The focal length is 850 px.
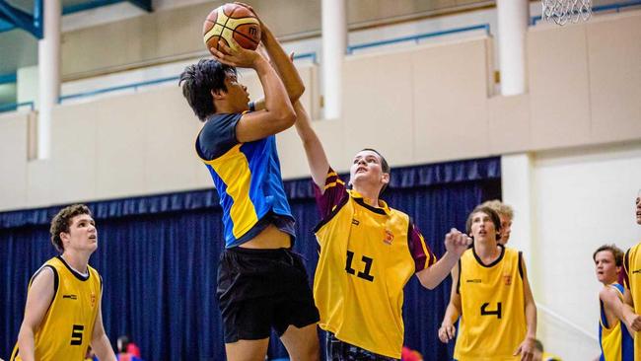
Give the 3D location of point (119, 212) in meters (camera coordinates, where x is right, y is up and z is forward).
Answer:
(-3.41, -0.55, 14.41)

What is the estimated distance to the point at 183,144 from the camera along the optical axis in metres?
13.9

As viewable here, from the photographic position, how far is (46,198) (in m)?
14.9

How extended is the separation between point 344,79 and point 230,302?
8.98 metres

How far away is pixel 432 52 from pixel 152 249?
5.83 m

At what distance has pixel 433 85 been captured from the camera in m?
12.1

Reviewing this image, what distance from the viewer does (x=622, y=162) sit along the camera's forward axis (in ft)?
36.4

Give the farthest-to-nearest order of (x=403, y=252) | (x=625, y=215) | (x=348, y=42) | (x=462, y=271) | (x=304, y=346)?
1. (x=348, y=42)
2. (x=625, y=215)
3. (x=462, y=271)
4. (x=403, y=252)
5. (x=304, y=346)

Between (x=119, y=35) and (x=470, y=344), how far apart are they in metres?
12.0

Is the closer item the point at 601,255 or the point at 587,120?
the point at 601,255

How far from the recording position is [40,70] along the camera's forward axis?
15383mm

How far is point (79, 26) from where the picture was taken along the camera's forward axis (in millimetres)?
17328

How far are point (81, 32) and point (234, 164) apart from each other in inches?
556

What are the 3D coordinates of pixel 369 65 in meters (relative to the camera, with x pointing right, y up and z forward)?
(0.73, 1.71, 12.63)

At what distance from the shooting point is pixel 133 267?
1453 centimetres

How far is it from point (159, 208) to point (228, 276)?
1024 cm

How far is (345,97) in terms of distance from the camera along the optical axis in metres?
12.7

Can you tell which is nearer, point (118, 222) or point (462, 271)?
point (462, 271)

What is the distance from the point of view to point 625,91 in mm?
11008

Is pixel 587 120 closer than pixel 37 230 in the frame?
Yes

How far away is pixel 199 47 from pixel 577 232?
309 inches

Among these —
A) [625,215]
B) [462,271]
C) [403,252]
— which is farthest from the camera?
[625,215]

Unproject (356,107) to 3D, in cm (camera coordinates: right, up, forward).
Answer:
(54, 110, 1266)
